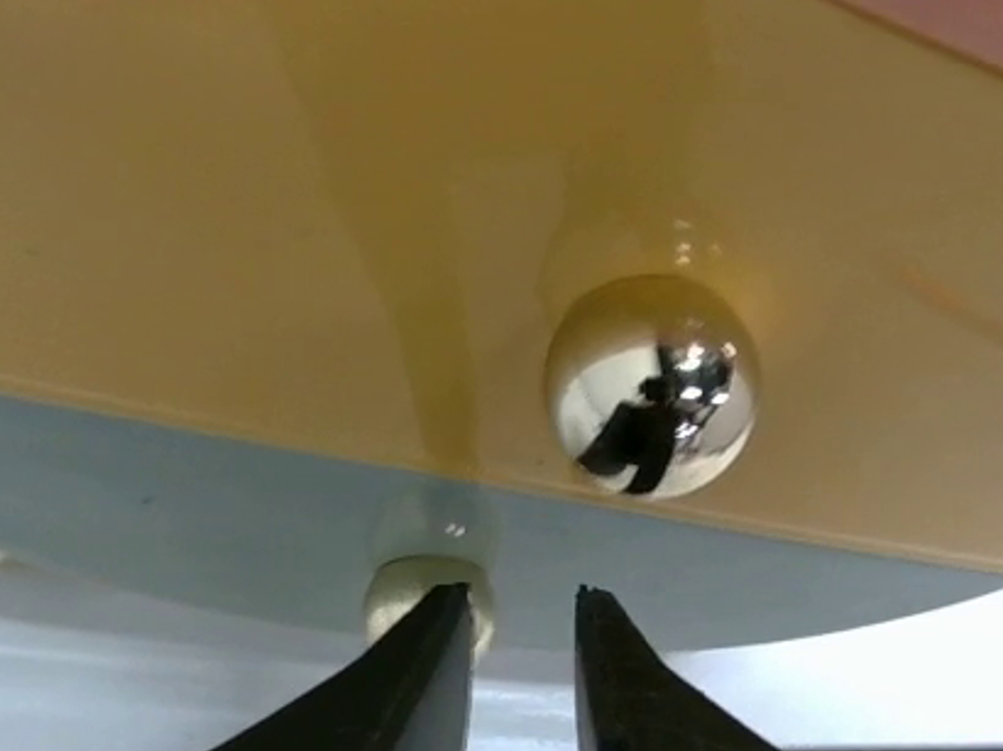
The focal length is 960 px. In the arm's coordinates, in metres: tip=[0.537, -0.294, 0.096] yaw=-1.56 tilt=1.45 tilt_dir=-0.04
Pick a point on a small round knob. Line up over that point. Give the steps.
Small round knob: at (654, 373)
Going straight down, the gripper lands at: (513, 614)
Error right in the image: about -0.011 m (measured in the arm's xy plane; from this camera angle, the point appears right of the landing spot)
Error up in the image: about -0.005 m (measured in the arm's xy plane; from this camera angle, the point appears above the landing spot)
Image right, in the arm's axes = (cos(yaw), sin(yaw)) = (cos(-1.56), sin(-1.56)) = (0.011, -1.000)
Image up, in the arm's axes = (-sin(yaw), cos(yaw)) = (1.000, 0.011)
Move = error right * image right + error up * image up = -0.011 * (0.011, -1.000) + (-0.005) * (1.000, 0.011) = (-0.005, 0.011) m
New position = tip + move = (0.537, -0.294) + (-0.005, 0.011) = (0.532, -0.283) m
Length of the move = sqrt((-0.005)^2 + 0.011^2) = 0.012 m
Lined up before the move (within 0.02 m)? 0.012 < 0.02, so yes
